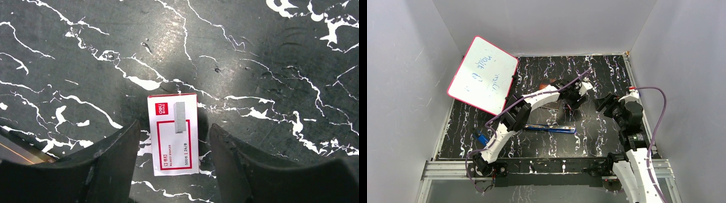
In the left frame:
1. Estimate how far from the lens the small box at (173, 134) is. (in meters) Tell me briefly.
The depth of the small box at (173, 134) is 0.151 meters.
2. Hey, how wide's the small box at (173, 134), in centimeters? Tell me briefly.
The width of the small box at (173, 134) is 3.9 centimeters.
